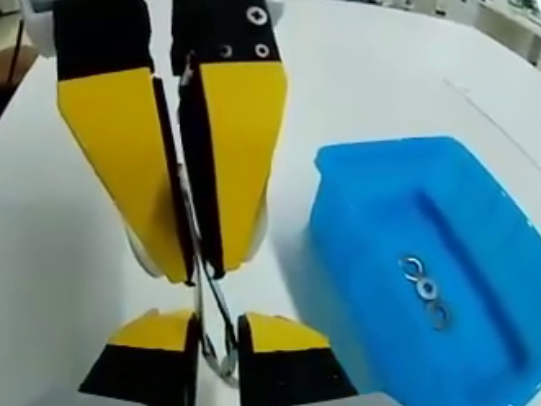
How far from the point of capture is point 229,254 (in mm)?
76

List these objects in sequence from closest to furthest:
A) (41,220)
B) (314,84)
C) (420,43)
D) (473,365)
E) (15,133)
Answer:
(473,365) → (41,220) → (15,133) → (314,84) → (420,43)

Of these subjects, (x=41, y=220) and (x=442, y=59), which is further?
(x=442, y=59)

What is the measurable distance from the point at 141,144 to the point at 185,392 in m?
0.057

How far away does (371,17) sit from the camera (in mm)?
683

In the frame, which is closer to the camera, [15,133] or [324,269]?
[324,269]

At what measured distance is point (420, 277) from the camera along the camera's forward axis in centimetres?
19.9

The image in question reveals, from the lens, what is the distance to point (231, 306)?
172 millimetres

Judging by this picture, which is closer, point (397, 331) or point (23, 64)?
point (397, 331)

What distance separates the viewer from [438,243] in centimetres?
22.2

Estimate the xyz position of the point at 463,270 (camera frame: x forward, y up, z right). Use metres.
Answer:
(0.208, -0.049, 0.132)

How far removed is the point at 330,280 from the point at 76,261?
144 millimetres

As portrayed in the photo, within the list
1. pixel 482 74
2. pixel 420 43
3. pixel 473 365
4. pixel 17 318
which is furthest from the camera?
pixel 420 43

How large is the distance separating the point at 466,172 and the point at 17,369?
292mm

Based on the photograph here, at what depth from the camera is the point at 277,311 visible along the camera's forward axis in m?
0.175

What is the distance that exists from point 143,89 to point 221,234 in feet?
0.116

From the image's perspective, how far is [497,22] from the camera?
2256 millimetres

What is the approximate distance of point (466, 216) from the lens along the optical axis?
21.9 centimetres

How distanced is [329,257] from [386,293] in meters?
0.055

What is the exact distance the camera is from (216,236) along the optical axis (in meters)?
0.076

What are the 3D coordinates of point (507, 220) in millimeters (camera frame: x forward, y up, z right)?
(187, -16, 155)

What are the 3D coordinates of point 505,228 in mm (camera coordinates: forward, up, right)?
(188, -22, 154)

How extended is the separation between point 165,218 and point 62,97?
0.109ft
